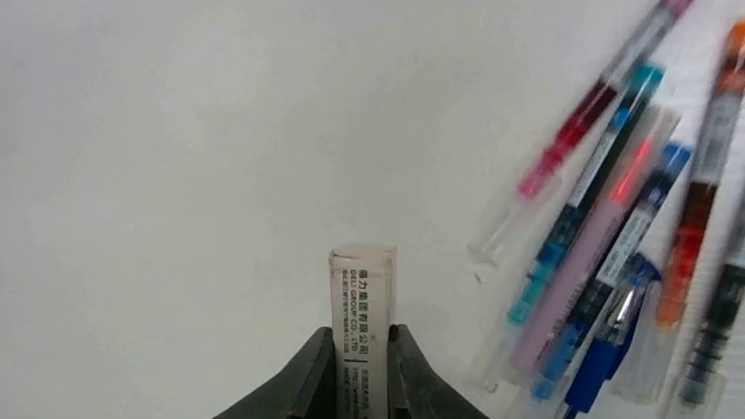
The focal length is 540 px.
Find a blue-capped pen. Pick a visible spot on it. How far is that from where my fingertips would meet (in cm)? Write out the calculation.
Where the fingertips would meet: at (364, 337), depth ≈ 14.9 cm
Blue-capped pen: at (611, 345), depth ≈ 20.6 cm
Ahead = object depth - fingertip depth = 20.6 - 14.9 = 5.7 cm
Right of the fingertips ≈ 9.4 cm
Down from the fingertips ≈ 1.0 cm
Total distance = sqrt(ahead^2 + right^2 + down^2) = sqrt(5.7^2 + 9.4^2 + 1.0^2) = 11.0 cm
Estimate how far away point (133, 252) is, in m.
0.315
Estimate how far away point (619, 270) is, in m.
0.206
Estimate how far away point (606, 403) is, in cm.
21.2
